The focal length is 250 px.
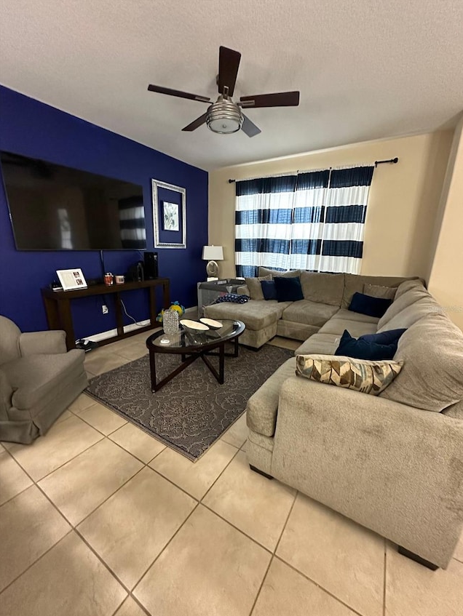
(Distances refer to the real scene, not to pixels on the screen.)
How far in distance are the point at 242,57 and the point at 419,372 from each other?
2.33m

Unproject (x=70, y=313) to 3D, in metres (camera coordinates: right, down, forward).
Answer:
(-1.75, 0.05, 2.67)

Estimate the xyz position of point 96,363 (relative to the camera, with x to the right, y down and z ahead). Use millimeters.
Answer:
(-1464, 599, 2669)

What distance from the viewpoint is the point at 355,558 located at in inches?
41.1

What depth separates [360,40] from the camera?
64.0 inches

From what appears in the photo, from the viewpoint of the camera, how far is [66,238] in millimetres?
2741

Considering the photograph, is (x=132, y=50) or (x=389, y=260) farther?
(x=389, y=260)

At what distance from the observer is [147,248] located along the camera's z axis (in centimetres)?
375

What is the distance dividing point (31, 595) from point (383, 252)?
4.23m

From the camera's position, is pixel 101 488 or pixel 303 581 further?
pixel 101 488

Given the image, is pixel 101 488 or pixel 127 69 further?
pixel 127 69

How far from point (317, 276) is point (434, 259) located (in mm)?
1317

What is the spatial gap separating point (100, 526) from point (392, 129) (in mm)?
4341

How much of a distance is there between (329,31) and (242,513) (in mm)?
2844

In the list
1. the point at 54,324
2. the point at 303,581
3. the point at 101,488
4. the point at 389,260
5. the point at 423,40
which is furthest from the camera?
the point at 389,260

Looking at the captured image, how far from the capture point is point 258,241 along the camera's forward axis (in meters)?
4.29

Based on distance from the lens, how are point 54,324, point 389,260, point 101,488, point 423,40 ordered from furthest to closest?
1. point 389,260
2. point 54,324
3. point 423,40
4. point 101,488

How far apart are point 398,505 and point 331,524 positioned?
36cm

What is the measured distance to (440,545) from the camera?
0.94 m

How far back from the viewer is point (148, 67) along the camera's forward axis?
1904mm

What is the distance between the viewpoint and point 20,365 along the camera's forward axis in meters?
1.78

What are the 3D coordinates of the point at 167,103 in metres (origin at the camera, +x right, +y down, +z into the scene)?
(-0.61, -1.97, 2.38)

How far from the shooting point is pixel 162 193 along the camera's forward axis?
3864mm
